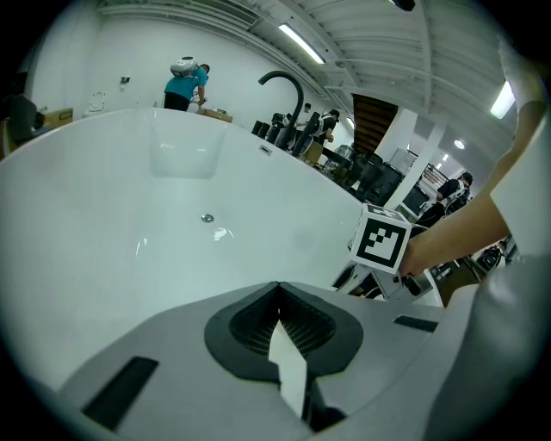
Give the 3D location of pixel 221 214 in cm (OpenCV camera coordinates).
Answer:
(-31.0, -3.5, 70.7)

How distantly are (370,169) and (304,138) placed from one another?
190.1cm

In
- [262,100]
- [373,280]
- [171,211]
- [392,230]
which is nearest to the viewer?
[392,230]

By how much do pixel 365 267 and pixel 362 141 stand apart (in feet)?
16.25

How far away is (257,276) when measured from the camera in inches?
20.22

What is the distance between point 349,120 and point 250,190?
18.100 ft

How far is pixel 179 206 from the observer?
607 mm

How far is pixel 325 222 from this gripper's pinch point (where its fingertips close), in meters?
0.28

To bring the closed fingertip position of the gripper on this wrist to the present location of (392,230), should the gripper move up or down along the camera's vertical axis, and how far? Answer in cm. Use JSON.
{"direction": "up", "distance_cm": 4.0}

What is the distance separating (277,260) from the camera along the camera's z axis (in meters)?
0.47

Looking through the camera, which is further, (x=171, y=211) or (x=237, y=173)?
(x=237, y=173)

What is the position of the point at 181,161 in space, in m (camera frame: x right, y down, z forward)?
(-0.683, -0.423, 0.769)

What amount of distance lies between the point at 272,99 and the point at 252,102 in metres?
0.56

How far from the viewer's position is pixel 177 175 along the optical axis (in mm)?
775

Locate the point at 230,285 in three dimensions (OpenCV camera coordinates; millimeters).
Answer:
(-172, 244, 442)

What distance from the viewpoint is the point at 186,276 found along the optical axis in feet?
1.28

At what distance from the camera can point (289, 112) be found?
10.272 feet

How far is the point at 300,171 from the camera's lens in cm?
41.5

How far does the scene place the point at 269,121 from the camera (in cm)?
305.1

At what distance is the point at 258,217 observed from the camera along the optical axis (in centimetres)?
55.0

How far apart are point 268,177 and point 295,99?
13.443 feet

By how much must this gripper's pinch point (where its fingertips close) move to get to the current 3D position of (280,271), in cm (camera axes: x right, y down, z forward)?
(0.7, 13.7, 35.1)

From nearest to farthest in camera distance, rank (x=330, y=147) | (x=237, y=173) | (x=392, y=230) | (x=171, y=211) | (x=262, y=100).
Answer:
1. (x=392, y=230)
2. (x=171, y=211)
3. (x=237, y=173)
4. (x=262, y=100)
5. (x=330, y=147)

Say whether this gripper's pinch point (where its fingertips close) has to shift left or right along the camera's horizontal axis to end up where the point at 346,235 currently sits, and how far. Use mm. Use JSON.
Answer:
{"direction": "right", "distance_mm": 172}

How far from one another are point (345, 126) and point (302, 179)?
5624mm

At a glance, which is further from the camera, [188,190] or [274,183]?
[188,190]

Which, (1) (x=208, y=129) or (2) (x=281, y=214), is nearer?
(2) (x=281, y=214)
